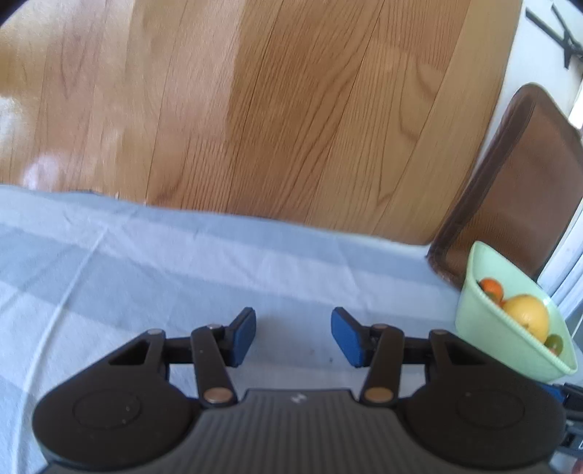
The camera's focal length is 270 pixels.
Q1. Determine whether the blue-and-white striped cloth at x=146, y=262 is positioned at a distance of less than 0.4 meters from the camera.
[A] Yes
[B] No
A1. [A]

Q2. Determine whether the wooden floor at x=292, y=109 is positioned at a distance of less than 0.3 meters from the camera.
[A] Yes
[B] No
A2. [A]

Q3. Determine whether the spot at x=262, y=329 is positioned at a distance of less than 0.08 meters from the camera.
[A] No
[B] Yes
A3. [A]

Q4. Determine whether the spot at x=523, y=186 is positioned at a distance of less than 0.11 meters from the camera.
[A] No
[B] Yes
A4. [A]

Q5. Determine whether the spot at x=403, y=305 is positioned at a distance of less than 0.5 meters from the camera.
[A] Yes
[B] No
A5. [A]

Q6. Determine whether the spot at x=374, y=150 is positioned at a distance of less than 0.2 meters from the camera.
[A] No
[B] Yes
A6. [A]

